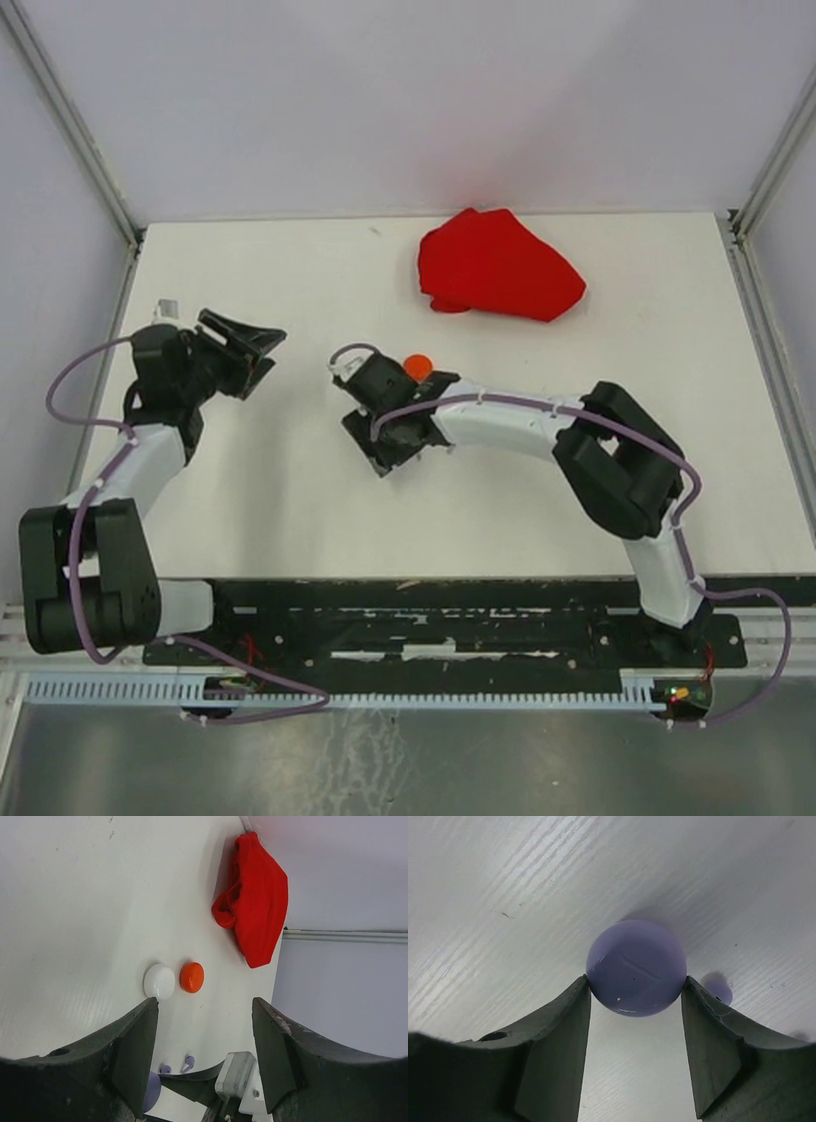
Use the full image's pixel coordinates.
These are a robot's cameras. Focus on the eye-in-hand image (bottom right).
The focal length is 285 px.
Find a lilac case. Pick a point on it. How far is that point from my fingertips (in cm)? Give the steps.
Where the fingertips would meet: pixel (637, 982), depth ≈ 14.9 cm
Lilac case: pixel (637, 966), depth ≈ 13.6 cm
Ahead = object depth − fingertip depth = 13.6 − 14.9 = -1.3 cm
Right of the fingertips ≈ 0.0 cm
Down from the fingertips ≈ -0.9 cm
Distance = √(ahead² + right² + down²) = √((-1.3)² + 0.0² + (-0.9)²) = 1.6 cm
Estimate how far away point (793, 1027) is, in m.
0.17
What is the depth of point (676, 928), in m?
0.15
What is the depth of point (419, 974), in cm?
16.8
